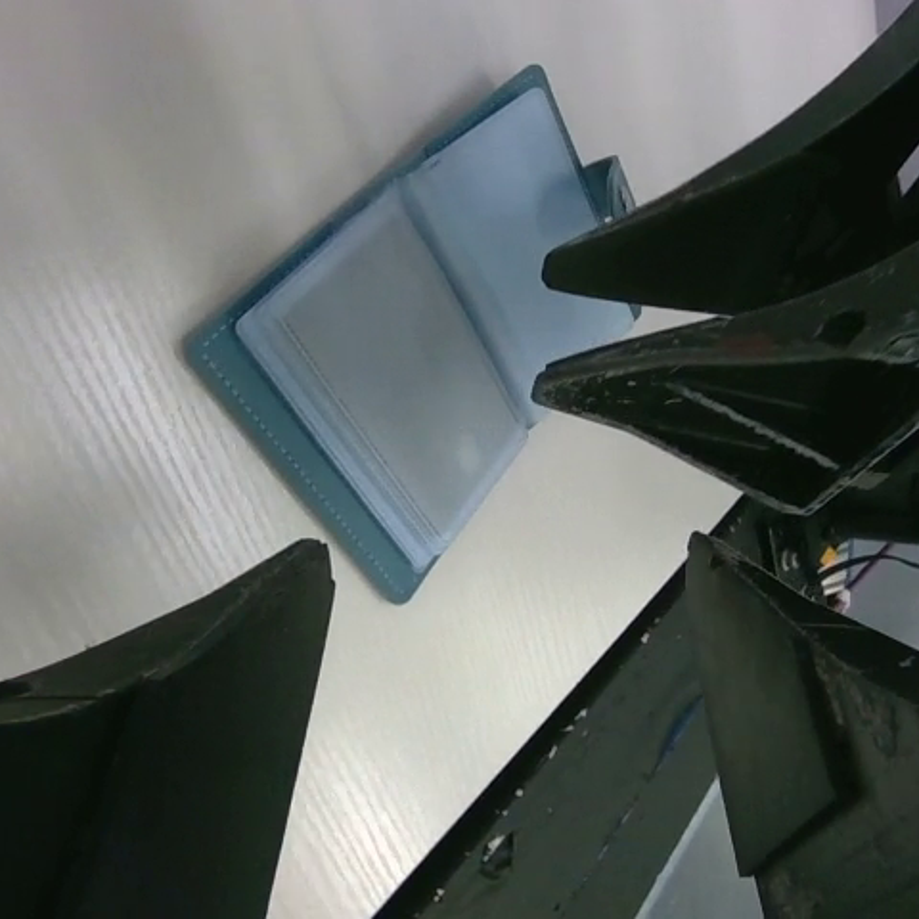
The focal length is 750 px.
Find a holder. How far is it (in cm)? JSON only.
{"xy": [383, 353], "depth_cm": 21.6}
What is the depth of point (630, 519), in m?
0.343
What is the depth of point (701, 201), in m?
0.190
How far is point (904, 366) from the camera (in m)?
0.163
